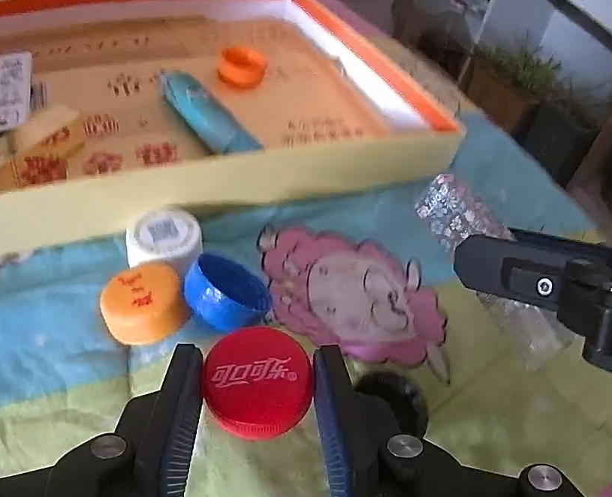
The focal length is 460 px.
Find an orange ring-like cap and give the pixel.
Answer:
(242, 67)

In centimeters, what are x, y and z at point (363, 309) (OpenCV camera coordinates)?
(2.3, 2.5, 18.7)

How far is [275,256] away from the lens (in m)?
0.194

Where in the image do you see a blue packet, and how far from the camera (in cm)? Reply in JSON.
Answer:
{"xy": [206, 111], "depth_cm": 22.8}

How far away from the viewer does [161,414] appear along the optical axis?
0.283ft

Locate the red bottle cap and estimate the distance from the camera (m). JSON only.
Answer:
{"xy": [257, 383], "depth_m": 0.113}

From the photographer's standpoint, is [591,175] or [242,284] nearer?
[242,284]

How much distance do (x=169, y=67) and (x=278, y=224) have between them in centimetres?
14.1

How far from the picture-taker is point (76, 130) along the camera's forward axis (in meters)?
0.200

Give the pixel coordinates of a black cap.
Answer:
(394, 393)

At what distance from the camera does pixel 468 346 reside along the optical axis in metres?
0.188

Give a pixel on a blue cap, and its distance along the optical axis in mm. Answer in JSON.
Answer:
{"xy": [227, 291], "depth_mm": 159}

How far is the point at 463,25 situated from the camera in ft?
4.757

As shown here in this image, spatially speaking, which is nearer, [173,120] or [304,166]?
[304,166]

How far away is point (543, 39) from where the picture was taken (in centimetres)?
137.8

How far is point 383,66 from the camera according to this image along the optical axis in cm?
29.0

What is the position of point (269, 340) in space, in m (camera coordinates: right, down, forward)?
(-0.010, 0.024, 0.121)

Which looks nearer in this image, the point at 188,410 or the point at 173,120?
the point at 188,410

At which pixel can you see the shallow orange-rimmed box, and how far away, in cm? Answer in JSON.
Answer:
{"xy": [44, 222], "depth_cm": 15.7}

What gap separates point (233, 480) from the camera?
130 mm

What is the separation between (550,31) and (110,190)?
5.530 feet

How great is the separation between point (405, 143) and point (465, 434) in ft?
0.454

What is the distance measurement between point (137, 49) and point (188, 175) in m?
0.170
